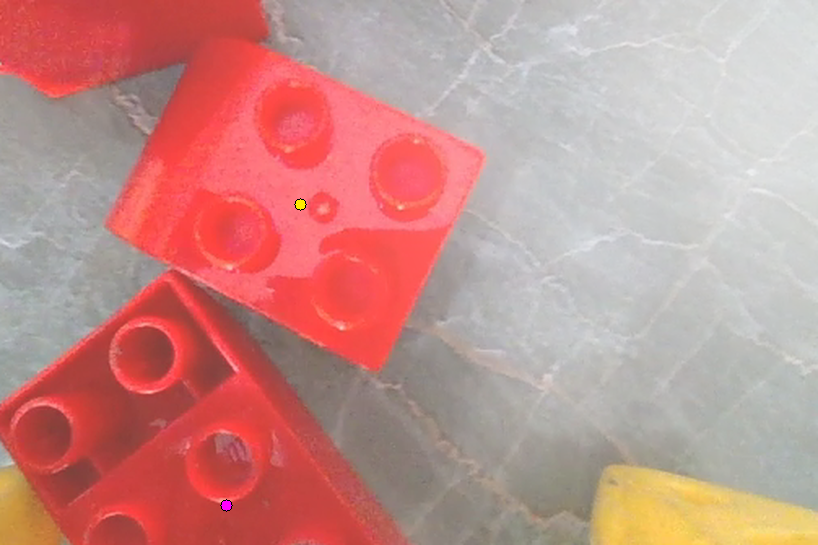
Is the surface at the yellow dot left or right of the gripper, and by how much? Left by 0.4 cm
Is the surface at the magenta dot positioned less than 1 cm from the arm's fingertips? No
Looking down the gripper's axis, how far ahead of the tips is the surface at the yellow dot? About 0.7 cm
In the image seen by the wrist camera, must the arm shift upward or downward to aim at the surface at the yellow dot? Up
